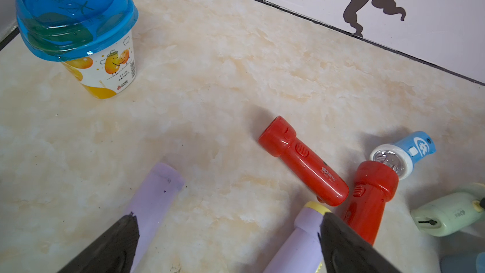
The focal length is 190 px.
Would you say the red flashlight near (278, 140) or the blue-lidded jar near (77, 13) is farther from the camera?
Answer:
The red flashlight.
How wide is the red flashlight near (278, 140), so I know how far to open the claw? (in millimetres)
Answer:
34 mm.
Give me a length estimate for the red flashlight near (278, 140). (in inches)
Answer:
4.7 in.
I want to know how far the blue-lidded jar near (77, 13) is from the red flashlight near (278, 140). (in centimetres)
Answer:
23.5 cm.
